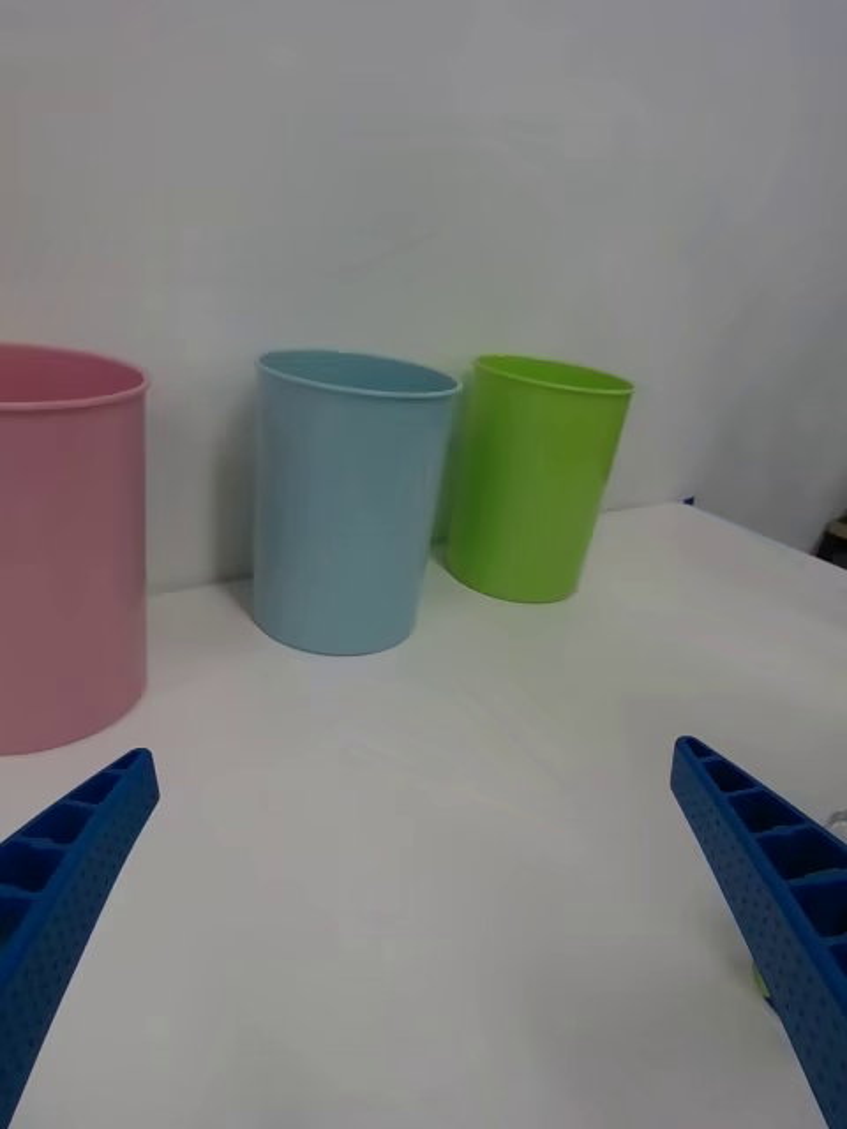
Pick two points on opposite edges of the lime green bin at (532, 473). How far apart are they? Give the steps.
Actual span ≈ 25.3 cm
Edges: (491, 597), (556, 362)
Apparent span = √((556 - 491)² + (597 - 362)²) = 244 px
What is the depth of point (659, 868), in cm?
40.5
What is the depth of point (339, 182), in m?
0.542
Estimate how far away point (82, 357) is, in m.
0.456
